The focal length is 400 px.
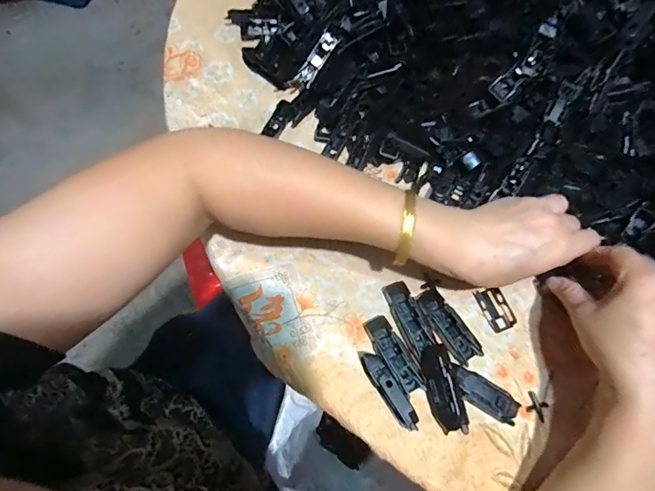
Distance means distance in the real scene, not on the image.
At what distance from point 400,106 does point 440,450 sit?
310 millimetres

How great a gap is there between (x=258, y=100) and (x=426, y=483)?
0.396m

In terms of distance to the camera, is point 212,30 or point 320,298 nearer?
point 320,298

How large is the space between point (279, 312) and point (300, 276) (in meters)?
0.038

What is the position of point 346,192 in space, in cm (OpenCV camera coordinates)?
(1.4, -3.8, 29.2)

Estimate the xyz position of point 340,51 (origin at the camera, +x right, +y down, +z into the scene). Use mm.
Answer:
(13, -196, 406)

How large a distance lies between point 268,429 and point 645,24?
22.54 inches

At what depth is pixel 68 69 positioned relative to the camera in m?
1.463

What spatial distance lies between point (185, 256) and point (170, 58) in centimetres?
33.4

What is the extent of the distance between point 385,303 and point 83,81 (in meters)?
1.619

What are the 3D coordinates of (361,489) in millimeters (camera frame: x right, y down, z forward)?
(71, 510, 841)

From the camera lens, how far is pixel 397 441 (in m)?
0.318

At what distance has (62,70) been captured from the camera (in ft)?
4.790

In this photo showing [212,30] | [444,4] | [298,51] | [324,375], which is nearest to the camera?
[324,375]

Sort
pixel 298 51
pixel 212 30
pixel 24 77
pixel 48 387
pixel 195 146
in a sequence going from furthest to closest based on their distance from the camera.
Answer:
pixel 24 77 > pixel 212 30 > pixel 298 51 > pixel 195 146 > pixel 48 387

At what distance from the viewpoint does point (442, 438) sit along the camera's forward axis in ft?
1.047

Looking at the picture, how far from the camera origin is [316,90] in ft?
1.360

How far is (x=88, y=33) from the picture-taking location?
1453 mm

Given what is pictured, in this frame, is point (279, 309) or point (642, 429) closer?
point (642, 429)

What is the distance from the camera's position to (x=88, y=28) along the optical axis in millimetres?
1452

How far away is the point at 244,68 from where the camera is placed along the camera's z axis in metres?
0.455

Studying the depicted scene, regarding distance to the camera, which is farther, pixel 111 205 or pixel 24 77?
pixel 24 77

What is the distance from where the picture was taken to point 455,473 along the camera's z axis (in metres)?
0.309
